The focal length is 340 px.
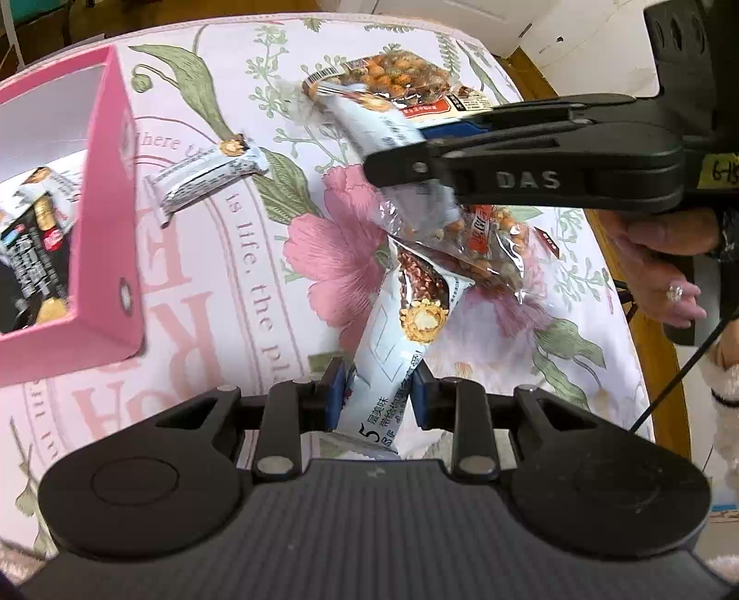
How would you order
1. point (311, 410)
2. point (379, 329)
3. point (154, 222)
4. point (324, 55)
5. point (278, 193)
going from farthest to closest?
point (324, 55), point (278, 193), point (154, 222), point (379, 329), point (311, 410)

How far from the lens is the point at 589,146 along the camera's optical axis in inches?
3.38

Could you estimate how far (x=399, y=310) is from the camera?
14.0 centimetres

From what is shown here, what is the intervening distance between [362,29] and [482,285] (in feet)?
1.32

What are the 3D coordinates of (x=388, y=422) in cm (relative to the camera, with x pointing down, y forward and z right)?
(5.7, 13.6, 0.6)

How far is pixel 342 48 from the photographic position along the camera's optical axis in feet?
1.21

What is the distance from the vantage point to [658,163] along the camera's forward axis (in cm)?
7.2

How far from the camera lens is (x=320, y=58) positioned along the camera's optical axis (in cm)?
34.9

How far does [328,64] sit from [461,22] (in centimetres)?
134.8

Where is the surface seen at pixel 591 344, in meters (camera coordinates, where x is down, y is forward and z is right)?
(0.070, 0.353, 0.264)

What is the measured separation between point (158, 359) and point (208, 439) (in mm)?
185

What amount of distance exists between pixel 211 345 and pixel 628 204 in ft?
0.82

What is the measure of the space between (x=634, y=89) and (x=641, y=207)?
5.205ft

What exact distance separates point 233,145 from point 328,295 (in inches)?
5.81

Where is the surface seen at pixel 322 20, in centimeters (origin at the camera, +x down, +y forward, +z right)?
(-38.3, 38.5, -7.3)

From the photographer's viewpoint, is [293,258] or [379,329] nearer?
[379,329]

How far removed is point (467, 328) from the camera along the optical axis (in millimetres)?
296

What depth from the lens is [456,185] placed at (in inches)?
4.50

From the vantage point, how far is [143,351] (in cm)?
20.4

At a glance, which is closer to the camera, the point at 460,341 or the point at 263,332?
the point at 263,332

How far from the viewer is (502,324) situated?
30.9 cm

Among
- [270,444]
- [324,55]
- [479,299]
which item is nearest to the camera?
[270,444]

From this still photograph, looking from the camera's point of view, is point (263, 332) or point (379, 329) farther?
point (263, 332)
